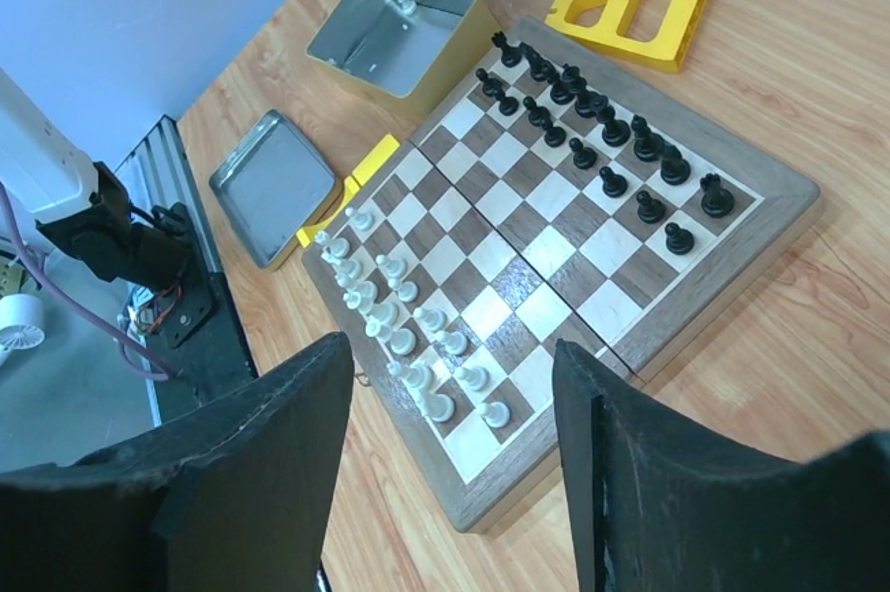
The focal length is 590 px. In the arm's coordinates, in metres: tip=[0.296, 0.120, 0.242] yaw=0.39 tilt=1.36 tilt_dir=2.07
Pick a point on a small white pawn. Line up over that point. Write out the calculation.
Small white pawn: at (493, 411)
Going straight down, the gripper lands at: (656, 467)
Offset right in the image ≈ -0.088 m
Offset up in the image ≈ 0.036 m
Image right, in the arm's axes = (cos(yaw), sin(yaw)) = (cos(0.39), sin(0.39)) = (0.925, 0.380)
Image up, in the arm's axes = (-sin(yaw), cos(yaw)) = (-0.380, 0.925)
Move = offset right × image right + offset up × image up = -0.088 × (0.925, 0.380) + 0.036 × (-0.380, 0.925) = (-0.095, 0.000) m
Goal = tip + move = (0.296, 0.120) + (-0.095, 0.000) = (0.201, 0.120) m
Length of the move = √((-0.095)² + 0.000²) = 0.095 m
Already lined up (within 0.02 m)? 0.095 ≥ 0.02, so no
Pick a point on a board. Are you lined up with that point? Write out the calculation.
Board: at (533, 255)
Going straight down, the gripper lands at: (656, 467)
Offset right in the image ≈ -0.058 m
Offset up in the image ≈ 0.138 m
Image right, in the arm's axes = (cos(yaw), sin(yaw)) = (cos(0.39), sin(0.39)) = (0.925, 0.380)
Image up, in the arm's axes = (-sin(yaw), cos(yaw)) = (-0.380, 0.925)
Move = offset right × image right + offset up × image up = -0.058 × (0.925, 0.380) + 0.138 × (-0.380, 0.925) = (-0.106, 0.106) m
Goal = tip + move = (0.296, 0.120) + (-0.106, 0.106) = (0.190, 0.226) m
Length of the move = √((-0.106)² + 0.106²) = 0.150 m
Lined up (within 0.02 m)? 0.150 ≥ 0.02, so no
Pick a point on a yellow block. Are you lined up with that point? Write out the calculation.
Yellow block: at (658, 56)
Going straight down, the gripper lands at: (656, 467)
Offset right in the image ≈ 0.045 m
Offset up in the image ≈ 0.275 m
Image right, in the arm's axes = (cos(yaw), sin(yaw)) = (cos(0.39), sin(0.39)) = (0.925, 0.380)
Image up, in the arm's axes = (-sin(yaw), cos(yaw)) = (-0.380, 0.925)
Move = offset right × image right + offset up × image up = 0.045 × (0.925, 0.380) + 0.275 × (-0.380, 0.925) = (-0.063, 0.271) m
Goal = tip + move = (0.296, 0.120) + (-0.063, 0.271) = (0.233, 0.391) m
Length of the move = √((-0.063)² + 0.271²) = 0.278 m
Lined up (within 0.02 m)? 0.278 ≥ 0.02, so no
